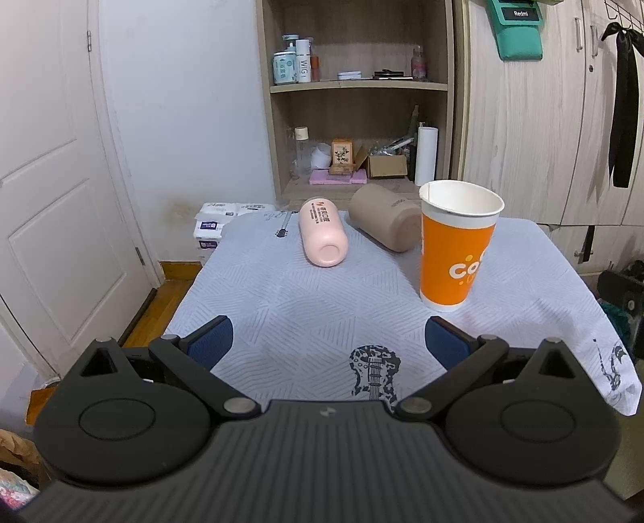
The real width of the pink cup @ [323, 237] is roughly 59 millimeters.
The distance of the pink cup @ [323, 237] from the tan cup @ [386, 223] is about 93 millimeters.
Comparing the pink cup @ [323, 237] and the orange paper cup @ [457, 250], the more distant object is the pink cup.
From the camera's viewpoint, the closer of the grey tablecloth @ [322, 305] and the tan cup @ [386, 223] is the grey tablecloth.
